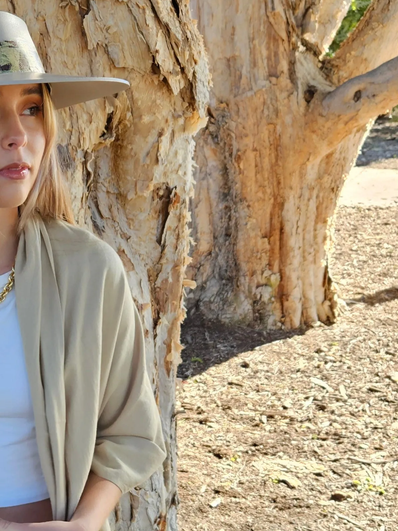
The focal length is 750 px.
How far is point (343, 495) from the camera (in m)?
3.79
